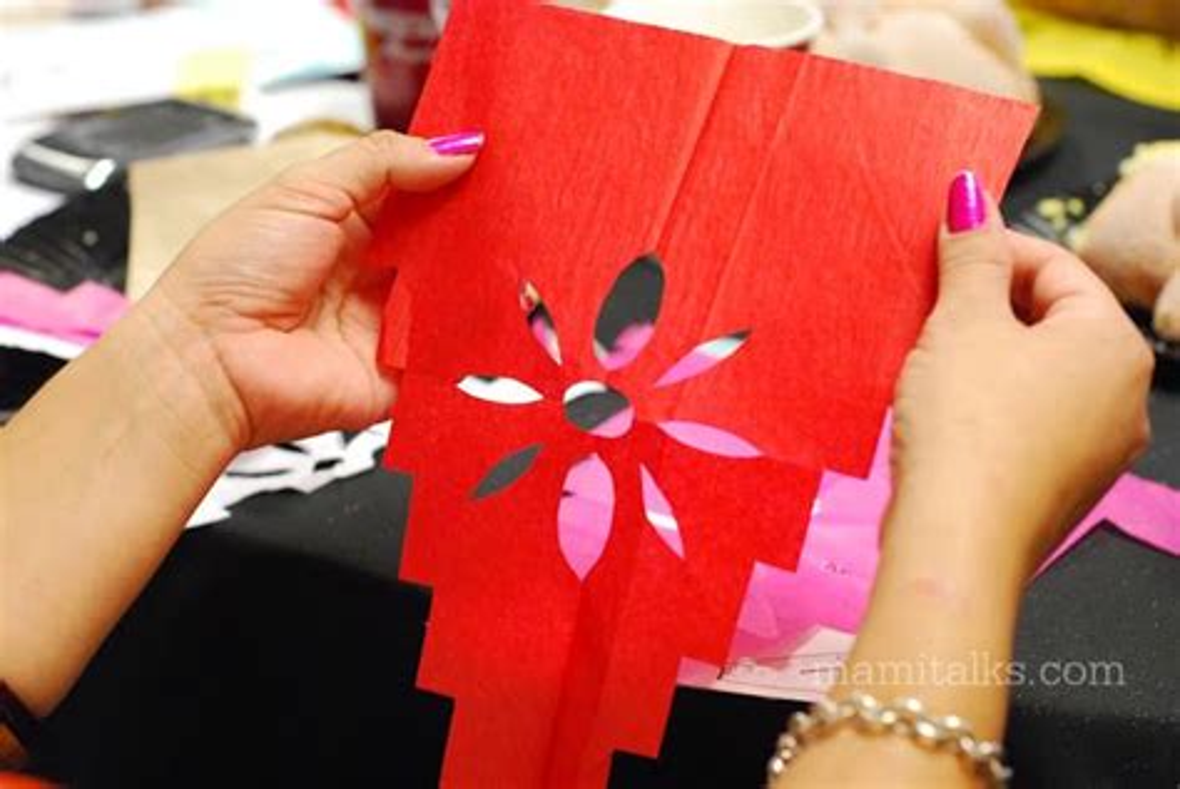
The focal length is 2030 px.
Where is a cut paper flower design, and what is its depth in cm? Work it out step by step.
Position in the image: (608, 411)
Opposite edges: (576, 573), (646, 255)
Apparent size = √((646 − 576)² + (573 − 255)²) = 326 px
Real size ≈ 11.8 cm
Depth = focal length × real size / apparent size = 2030 × 11.8 / 326 = 73.5 cm
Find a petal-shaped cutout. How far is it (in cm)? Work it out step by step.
Position in the image: (586, 513)
Opposite edges: (578, 576), (593, 456)
Apparent size = √((593 − 578)² + (576 − 456)²) = 121 px
Real size ≈ 4.0 cm
Depth = focal length × real size / apparent size = 2030 × 4.0 / 121 = 67.1 cm
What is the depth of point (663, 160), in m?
0.624
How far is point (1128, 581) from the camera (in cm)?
67.1
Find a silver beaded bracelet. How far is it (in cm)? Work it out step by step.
Position in the image: (889, 725)
Opposite edges: (790, 723), (1002, 747)
Apparent size = √((1002 − 790)² + (747 − 723)²) = 213 px
Real size ≈ 5.7 cm
Depth = focal length × real size / apparent size = 2030 × 5.7 / 213 = 54.3 cm
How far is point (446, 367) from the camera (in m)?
0.645
